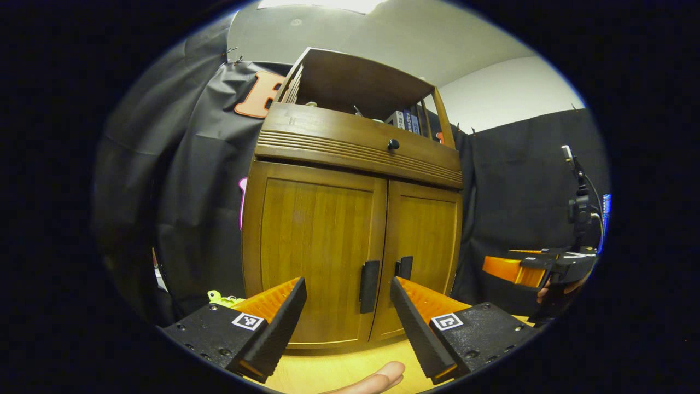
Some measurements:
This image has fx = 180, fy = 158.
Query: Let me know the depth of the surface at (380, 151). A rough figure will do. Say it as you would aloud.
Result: Thirty-five centimetres
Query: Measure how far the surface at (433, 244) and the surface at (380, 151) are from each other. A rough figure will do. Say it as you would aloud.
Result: Twenty-nine centimetres
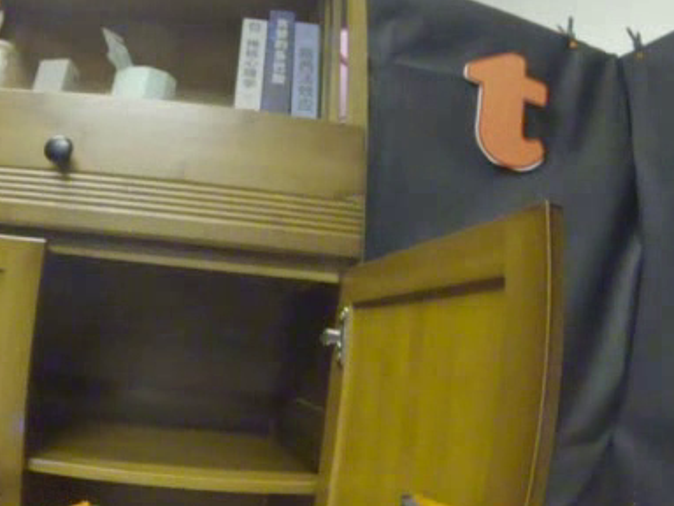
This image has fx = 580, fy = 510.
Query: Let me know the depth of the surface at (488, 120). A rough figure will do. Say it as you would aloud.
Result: One hundred twenty-one centimetres
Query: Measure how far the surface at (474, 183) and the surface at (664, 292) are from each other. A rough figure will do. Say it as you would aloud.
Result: Fifty-two centimetres
